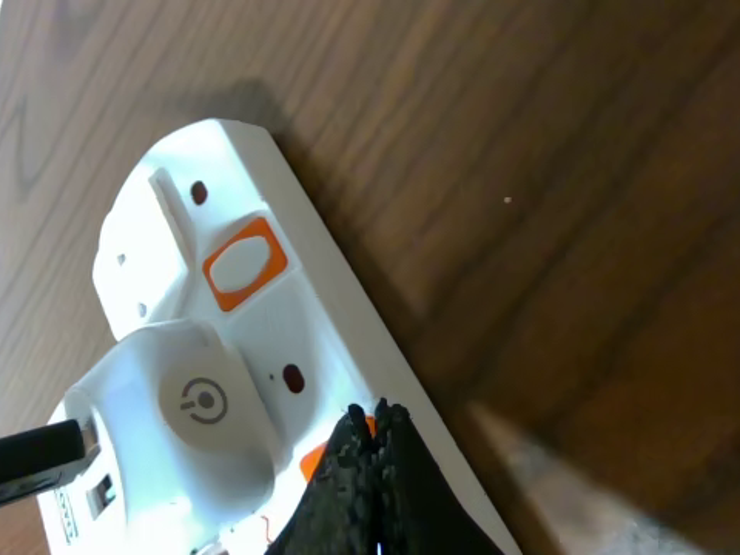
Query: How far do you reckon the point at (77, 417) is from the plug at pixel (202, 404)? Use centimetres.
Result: 2.7cm.
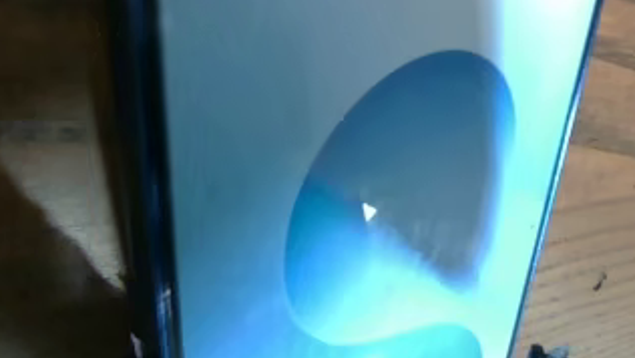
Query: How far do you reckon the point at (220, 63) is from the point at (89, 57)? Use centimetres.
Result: 1.5cm.
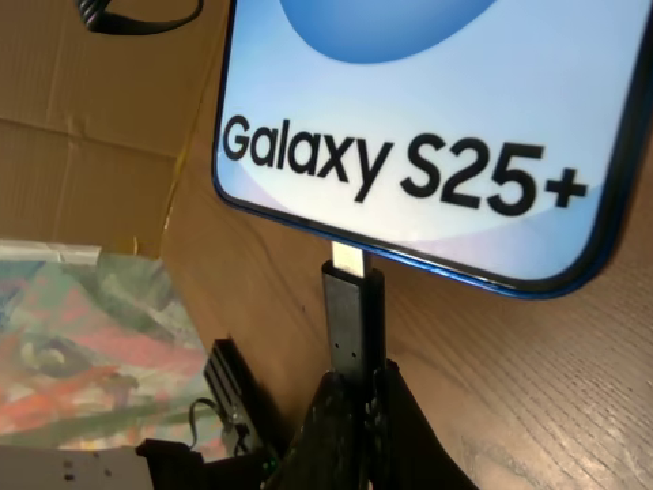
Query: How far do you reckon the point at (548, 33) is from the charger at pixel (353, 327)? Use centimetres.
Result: 5.8cm.
